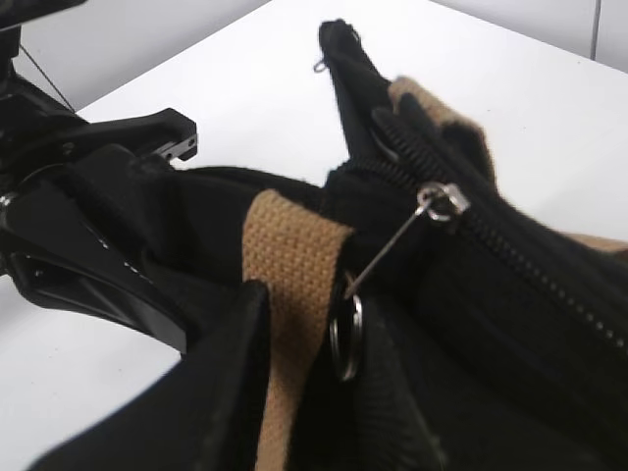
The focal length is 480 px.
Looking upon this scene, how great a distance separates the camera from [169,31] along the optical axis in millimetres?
603

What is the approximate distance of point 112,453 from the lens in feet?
0.19

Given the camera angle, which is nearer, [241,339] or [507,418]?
[507,418]

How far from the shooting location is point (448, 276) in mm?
95

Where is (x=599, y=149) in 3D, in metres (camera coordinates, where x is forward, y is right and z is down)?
(0.375, 0.218, -0.053)

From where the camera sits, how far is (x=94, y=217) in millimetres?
149

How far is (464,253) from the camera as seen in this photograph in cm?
9.3

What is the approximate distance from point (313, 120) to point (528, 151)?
0.19 meters

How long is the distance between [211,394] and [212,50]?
0.58 meters

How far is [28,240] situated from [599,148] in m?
0.39

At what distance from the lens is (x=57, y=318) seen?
0.35 meters

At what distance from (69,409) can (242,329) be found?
0.886 feet

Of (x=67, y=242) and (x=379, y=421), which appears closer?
(x=379, y=421)

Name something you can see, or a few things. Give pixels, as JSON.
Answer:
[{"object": "zipper", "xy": [444, 204]}]

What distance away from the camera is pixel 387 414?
0.08 metres

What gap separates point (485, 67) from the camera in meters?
0.46

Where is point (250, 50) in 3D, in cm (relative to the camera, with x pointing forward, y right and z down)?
(56.8, -7.7, -19.7)

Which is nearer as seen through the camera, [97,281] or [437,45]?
[97,281]
